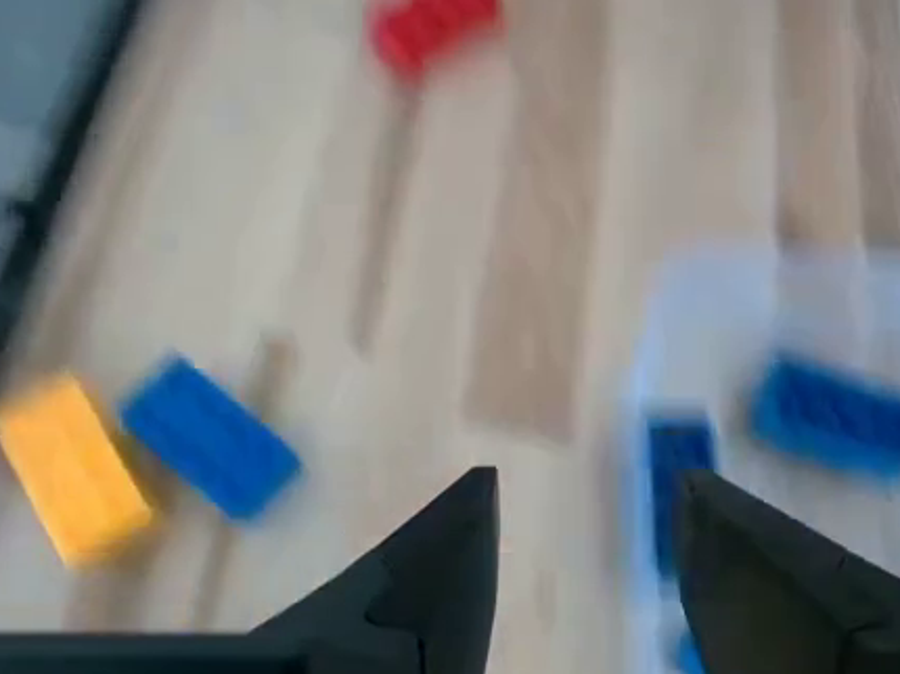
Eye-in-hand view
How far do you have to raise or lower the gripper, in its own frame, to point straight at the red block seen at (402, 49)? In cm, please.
9.0 centimeters up.

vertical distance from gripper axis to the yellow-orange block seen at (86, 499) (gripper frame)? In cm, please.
6.5 centimeters down.

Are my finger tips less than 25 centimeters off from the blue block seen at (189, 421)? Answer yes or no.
Yes.

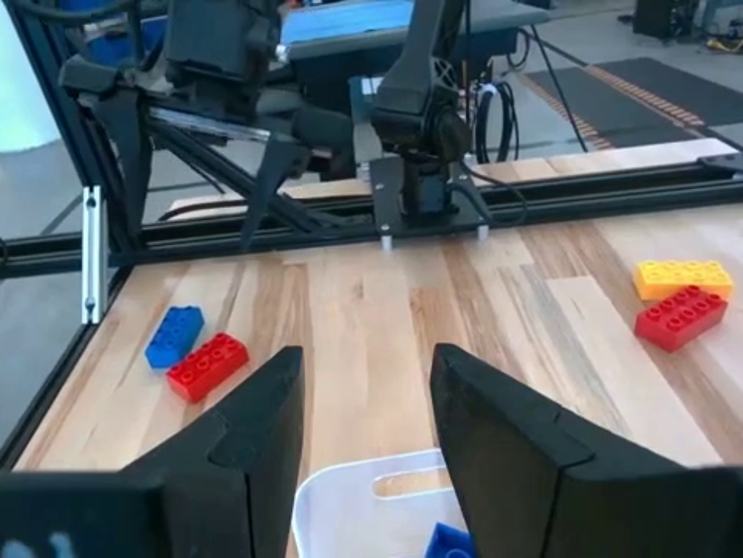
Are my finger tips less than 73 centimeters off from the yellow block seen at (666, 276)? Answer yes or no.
Yes.

